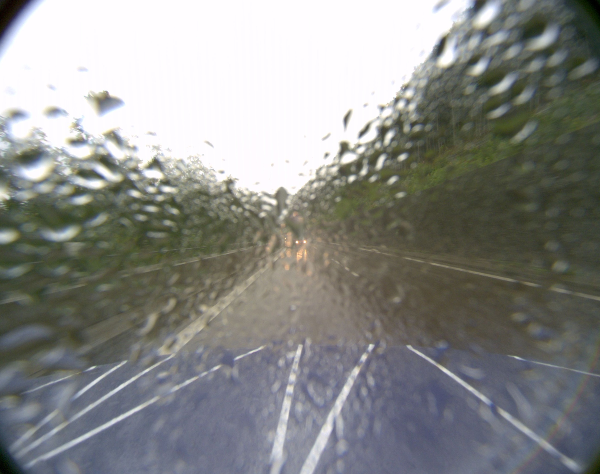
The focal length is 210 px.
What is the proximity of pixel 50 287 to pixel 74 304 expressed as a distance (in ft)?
29.1

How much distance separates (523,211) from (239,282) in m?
10.9

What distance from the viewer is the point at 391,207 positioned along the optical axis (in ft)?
67.6

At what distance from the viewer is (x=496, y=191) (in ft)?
30.3

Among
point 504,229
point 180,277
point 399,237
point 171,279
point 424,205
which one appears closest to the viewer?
point 171,279

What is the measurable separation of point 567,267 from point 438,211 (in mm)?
7623

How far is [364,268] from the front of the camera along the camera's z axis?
1034 cm

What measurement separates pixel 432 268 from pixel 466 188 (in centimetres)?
502

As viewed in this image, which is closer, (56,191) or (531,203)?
(531,203)

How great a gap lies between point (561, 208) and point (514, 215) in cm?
146

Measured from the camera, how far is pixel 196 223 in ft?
71.8

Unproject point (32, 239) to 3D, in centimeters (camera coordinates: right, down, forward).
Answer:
(-984, 1, 773)

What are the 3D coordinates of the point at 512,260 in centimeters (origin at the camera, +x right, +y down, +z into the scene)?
(767, 75, 763)

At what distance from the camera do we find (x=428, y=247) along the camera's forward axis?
512 inches

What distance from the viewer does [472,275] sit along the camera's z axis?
791 centimetres

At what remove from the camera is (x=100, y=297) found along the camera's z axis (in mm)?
3688

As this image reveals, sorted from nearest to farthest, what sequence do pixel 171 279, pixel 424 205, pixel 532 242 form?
pixel 171 279 → pixel 532 242 → pixel 424 205

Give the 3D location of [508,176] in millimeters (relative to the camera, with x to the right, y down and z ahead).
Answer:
(8773, -2668, 8922)

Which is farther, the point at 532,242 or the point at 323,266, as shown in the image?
the point at 323,266

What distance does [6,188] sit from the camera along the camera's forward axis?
20735 millimetres

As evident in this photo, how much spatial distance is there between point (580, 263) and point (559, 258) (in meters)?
0.51

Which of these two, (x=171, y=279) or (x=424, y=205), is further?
(x=424, y=205)

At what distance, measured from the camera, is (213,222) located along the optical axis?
24179 millimetres
